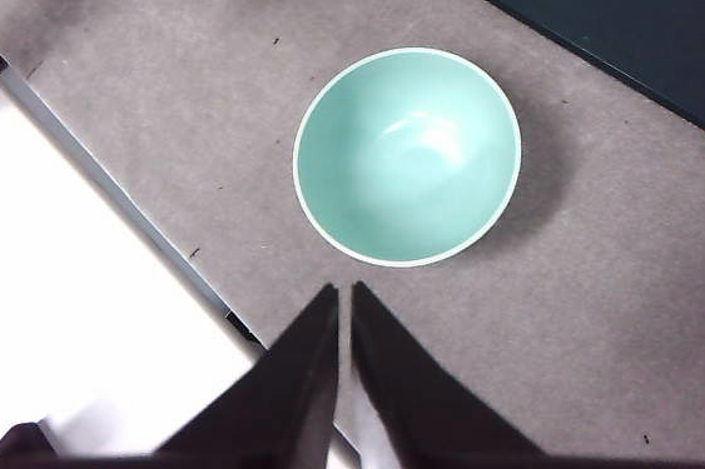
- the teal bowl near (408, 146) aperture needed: 0.12 metres
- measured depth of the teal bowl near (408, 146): 0.35 metres
